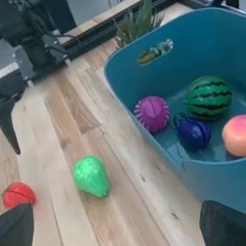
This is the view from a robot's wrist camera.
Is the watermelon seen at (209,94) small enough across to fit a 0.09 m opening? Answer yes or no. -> Yes
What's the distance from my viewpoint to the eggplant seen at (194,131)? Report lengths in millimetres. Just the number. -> 408
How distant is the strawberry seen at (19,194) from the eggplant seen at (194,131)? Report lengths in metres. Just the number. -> 0.266
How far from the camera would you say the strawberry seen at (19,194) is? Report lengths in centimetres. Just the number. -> 45.6
